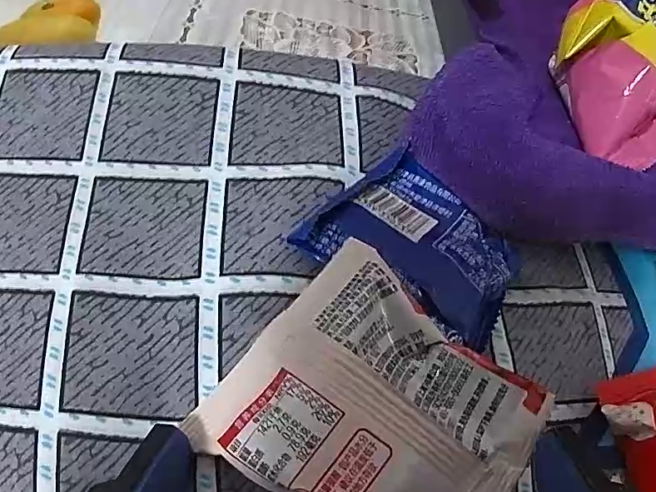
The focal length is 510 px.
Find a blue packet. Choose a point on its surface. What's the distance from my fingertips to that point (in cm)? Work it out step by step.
Where the fingertips would meet: at (364, 427), depth: about 13.1 cm
Blue packet: at (459, 267), depth: about 14.2 cm
Forward = object depth - fingertip depth = 14.2 - 13.1 = 1.1 cm
Right of the fingertips: about 2.7 cm
Down from the fingertips: about -4.2 cm
Distance = sqrt(forward^2 + right^2 + down^2) = sqrt(1.1^2 + 2.7^2 + (-4.2)^2) = 5.1 cm
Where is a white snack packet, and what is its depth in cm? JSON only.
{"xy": [353, 410], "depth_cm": 11.4}
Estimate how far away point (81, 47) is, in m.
0.15
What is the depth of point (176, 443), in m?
0.10
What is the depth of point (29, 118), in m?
0.14
